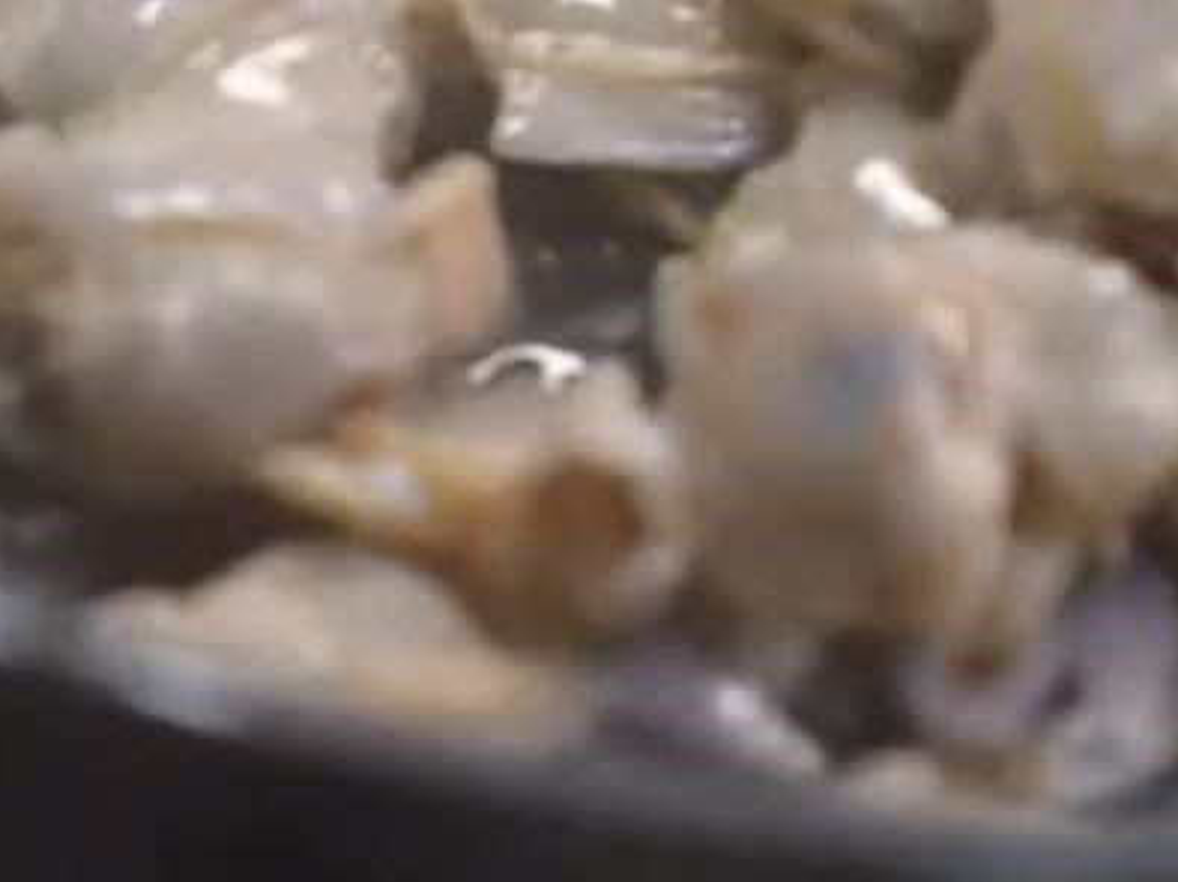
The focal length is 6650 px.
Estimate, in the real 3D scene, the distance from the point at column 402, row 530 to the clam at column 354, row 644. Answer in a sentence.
A straight line from the point at column 402, row 530 to the clam at column 354, row 644 would be 0.8 centimeters long.
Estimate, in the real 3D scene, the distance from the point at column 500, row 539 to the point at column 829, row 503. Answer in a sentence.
A straight line from the point at column 500, row 539 to the point at column 829, row 503 would be 1.6 centimeters long.
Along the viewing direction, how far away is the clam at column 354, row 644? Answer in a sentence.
The distance between the lens and the clam at column 354, row 644 is 31.1 centimeters.
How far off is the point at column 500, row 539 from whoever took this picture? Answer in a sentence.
The point at column 500, row 539 sits 31.6 centimeters from the camera.
